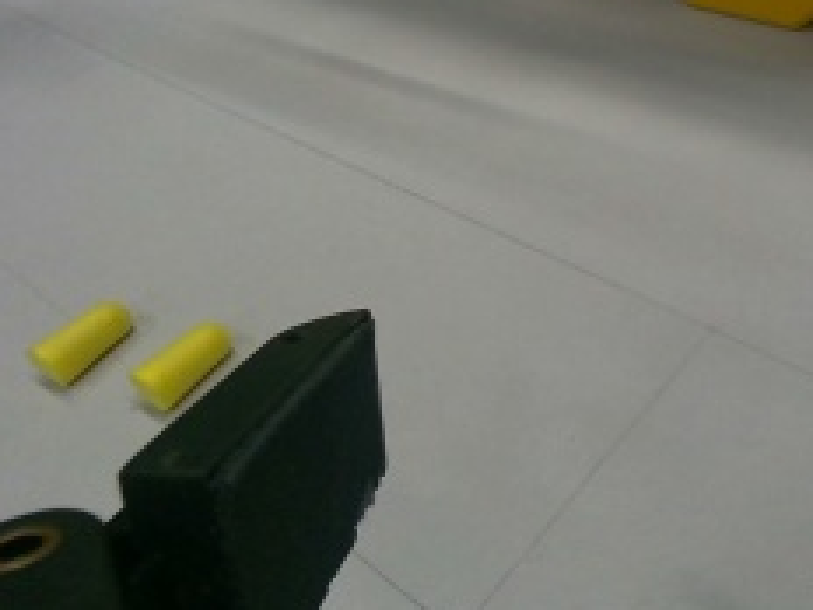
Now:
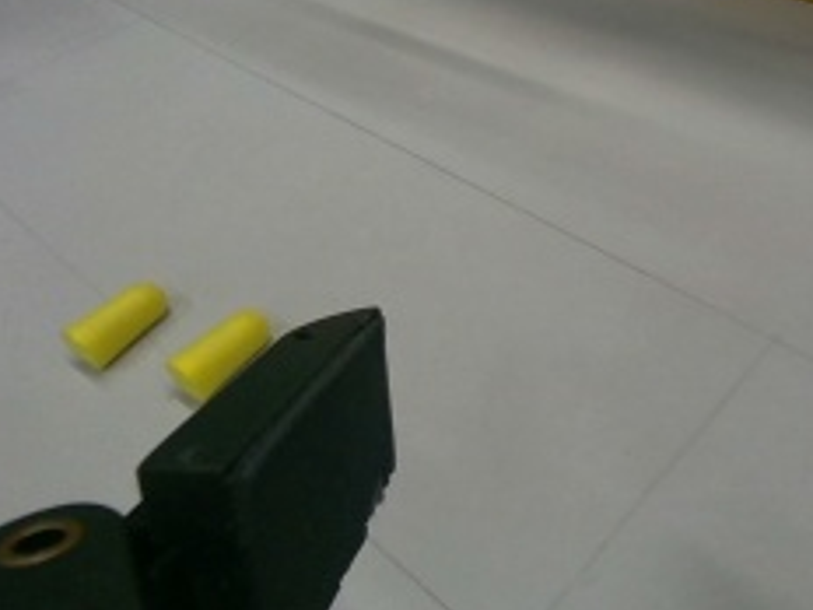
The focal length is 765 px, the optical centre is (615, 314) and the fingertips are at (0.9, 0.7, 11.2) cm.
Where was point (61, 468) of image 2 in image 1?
[28, 481]
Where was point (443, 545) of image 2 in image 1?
[417, 545]
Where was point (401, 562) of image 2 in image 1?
[375, 566]
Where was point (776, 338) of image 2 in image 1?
[741, 339]
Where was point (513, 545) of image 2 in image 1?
[485, 541]
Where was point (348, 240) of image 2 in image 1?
[310, 256]
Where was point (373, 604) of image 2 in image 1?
[348, 605]
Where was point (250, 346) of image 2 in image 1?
[212, 358]
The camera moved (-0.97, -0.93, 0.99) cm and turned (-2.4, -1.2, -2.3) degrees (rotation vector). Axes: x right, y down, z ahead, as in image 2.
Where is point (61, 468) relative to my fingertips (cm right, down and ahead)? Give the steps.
Same point in image 1: (28, 481)
Lens distortion: small
Corrected for the turn = (28, 481) rotated by (2.4, 1.2, 2.3) degrees = (52, 423)
Disparity in y = 423 − 468 = -45 px
Pixels from centre = 423 − 314 = 109 px
Depth = (focal length × move down − pixels from centre × move ahead) ÷ disparity = (765 × (-0.93) − 109 × 0.99) ÷ (-45) = (-711.45 − 107.91) ÷ (-45) = -819.36 ÷ (-45) = 18.2 cm
Right of the camera = (x − centre x) × depth ÷ focal length = (61 − 615) × 18.2 ÷ 765 = -13.2 cm
Down from the camera = (y − centre y) × depth ÷ focal length = (468 − 314) × 18.2 ÷ 765 = 3.7 cm
Offset = (right, down, depth) − fingertips = (-13.2, 3.7, 18.2) − (0.9, 0.7, 11.2) = (-14.1, 3.0, 7.0) cm
Would the fingertips close on that exact spot? no
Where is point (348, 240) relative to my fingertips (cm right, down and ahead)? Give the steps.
Same point in image 1: (310, 256)
Lens distortion: small
Corrected for the turn = (310, 256) rotated by (2.4, 1.2, 2.3) degrees = (330, 212)
Disparity in y = 212 − 240 = -28 px
Pixels from centre = 212 − 314 = -102 px
Depth = (focal length × move down − pixels from centre × move ahead) ÷ disparity = (765 × (-0.93) − (-102) × 0.99) ÷ (-28) = (-711.45 − (-100.98)) ÷ (-28) = -610.47 ÷ (-28) = 21.8 cm
Right of the camera = (x − centre x) × depth ÷ focal length = (348 − 615) × 21.8 ÷ 765 = -7.6 cm
Down from the camera = (y − centre y) × depth ÷ focal length = (240 − 314) × 21.8 ÷ 765 = -2.1 cm
Offset = (right, down, depth) − fingertips = (-7.6, -2.1, 21.8) − (0.9, 0.7, 11.2) = (-8.5, -2.8, 10.6) cm
Would the fingertips close on that exact spot? no
